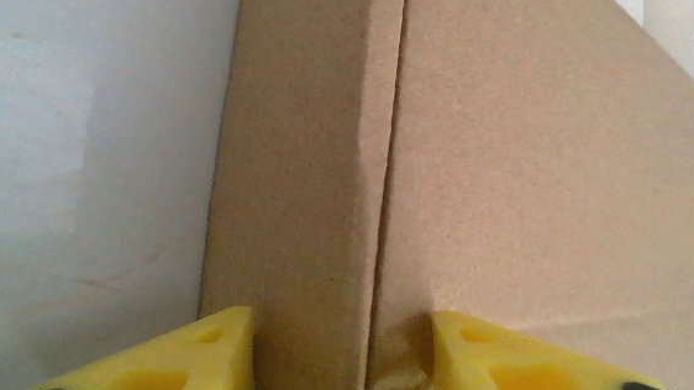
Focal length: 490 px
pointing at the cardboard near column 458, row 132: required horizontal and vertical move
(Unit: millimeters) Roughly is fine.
23 millimetres to the right / 34 millimetres up
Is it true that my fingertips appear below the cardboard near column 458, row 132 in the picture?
Yes
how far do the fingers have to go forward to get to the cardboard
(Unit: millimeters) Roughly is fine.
Approximately 21 millimetres
